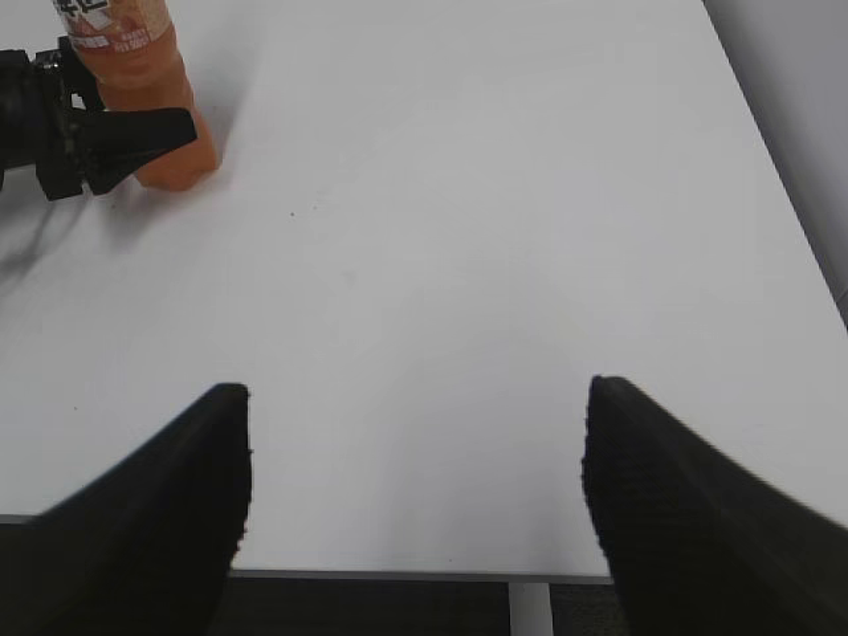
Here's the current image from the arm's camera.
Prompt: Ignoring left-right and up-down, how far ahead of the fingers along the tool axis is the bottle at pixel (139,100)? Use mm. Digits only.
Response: 329

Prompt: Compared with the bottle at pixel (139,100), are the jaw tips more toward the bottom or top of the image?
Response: bottom

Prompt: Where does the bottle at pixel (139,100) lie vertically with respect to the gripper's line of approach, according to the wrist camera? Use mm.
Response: 13 up

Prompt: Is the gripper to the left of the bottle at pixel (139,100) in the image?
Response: nope

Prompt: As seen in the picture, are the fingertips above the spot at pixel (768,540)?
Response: yep

